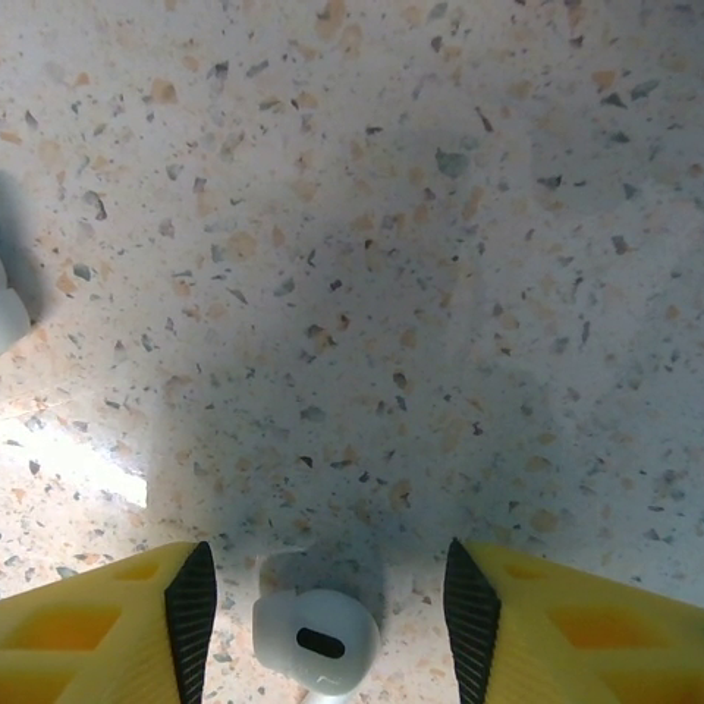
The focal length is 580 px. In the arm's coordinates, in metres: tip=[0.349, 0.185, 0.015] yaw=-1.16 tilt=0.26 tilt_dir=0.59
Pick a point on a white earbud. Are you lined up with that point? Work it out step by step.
White earbud: at (316, 637)
Where the gripper would land: (330, 554)
Gap right in the picture ≈ -0.001 m
Gap up in the picture ≈ -0.008 m
Picture right, in the arm's axes = (cos(yaw), sin(yaw)) = (cos(-1.16), sin(-1.16)) = (0.399, -0.917)
Picture up, in the arm's axes = (-sin(yaw), cos(yaw)) = (0.917, 0.399)
Move = gap right × picture right + gap up × picture up = -0.001 × (0.399, -0.917) + (-0.008) × (0.917, 0.399) = (-0.008, -0.002) m
Goal = tip + move = (0.349, 0.185) + (-0.008, -0.002) = (0.341, 0.183) m
Distance to move = √((-0.008)² + (-0.002)²) = 0.008 m
Lined up (within 0.02 m)? 0.008 < 0.02, so yes
